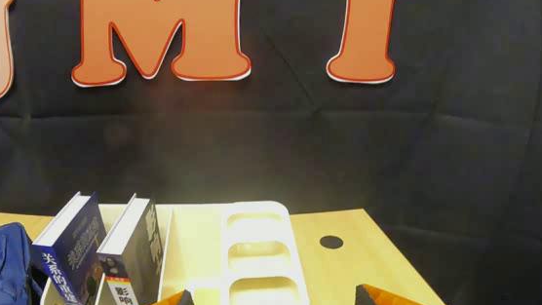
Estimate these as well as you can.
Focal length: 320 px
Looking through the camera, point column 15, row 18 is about 43.3 cm away.
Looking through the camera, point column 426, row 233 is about 83.7 cm away.
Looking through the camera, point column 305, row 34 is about 57.0 cm away.
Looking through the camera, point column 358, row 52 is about 60.0 cm away.
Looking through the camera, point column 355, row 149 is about 72.2 cm away.
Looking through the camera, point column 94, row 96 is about 56.3 cm away.
